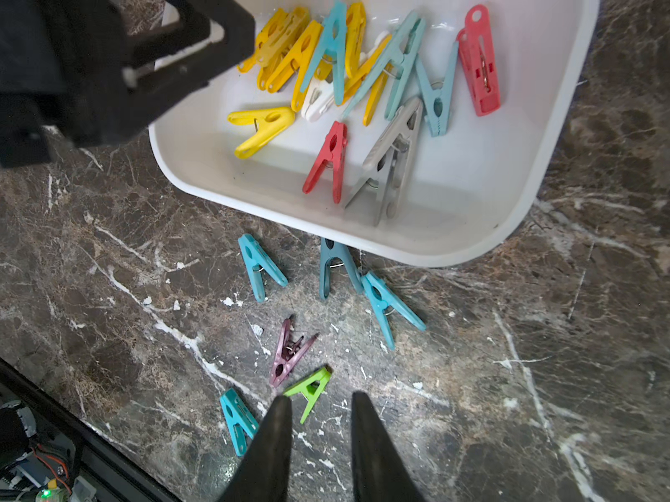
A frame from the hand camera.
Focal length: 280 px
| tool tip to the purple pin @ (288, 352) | 15 centimeters |
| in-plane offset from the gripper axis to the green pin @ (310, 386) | left 1 centimeter and down 12 centimeters |
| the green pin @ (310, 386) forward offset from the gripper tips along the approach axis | 10 centimeters |
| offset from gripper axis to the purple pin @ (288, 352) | left 3 centimeters and down 9 centimeters |
